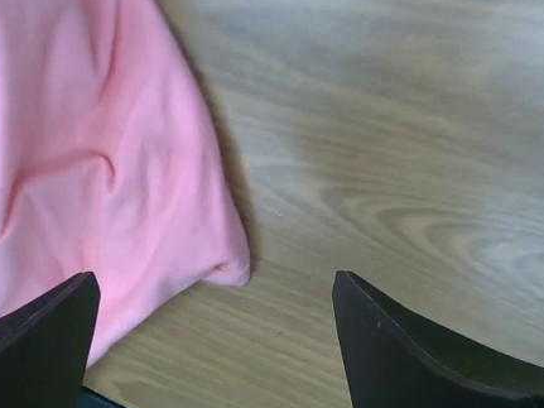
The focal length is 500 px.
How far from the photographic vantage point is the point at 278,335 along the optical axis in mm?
273

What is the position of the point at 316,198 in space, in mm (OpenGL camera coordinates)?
(21, 2, -246)

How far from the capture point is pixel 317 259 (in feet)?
0.834

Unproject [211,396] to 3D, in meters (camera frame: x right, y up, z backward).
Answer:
(-0.037, -0.118, -0.299)

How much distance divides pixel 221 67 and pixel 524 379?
20.2cm

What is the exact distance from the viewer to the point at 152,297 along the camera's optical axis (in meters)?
0.270

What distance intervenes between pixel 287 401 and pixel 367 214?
0.123 meters

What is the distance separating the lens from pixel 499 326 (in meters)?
0.237

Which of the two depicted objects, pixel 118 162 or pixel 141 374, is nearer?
pixel 118 162

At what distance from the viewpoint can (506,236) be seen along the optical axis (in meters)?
0.226

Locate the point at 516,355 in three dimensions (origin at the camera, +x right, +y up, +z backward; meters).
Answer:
(0.115, -0.071, -0.239)

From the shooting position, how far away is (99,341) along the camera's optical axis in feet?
0.956

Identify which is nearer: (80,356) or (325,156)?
(80,356)

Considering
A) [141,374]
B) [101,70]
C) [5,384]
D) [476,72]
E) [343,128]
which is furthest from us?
[141,374]

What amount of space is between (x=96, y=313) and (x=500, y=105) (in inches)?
7.00

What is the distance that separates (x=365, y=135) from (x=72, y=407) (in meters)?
0.166

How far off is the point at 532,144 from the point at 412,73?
0.057m

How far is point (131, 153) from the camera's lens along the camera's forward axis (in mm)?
267

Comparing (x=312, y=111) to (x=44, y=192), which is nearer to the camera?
(x=312, y=111)

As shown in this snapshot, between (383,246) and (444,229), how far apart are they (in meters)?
0.029

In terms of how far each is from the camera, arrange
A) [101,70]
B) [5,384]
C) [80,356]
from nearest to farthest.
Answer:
1. [5,384]
2. [80,356]
3. [101,70]

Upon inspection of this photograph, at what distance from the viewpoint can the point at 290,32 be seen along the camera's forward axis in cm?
22.8

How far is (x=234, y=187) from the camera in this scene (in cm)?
25.7
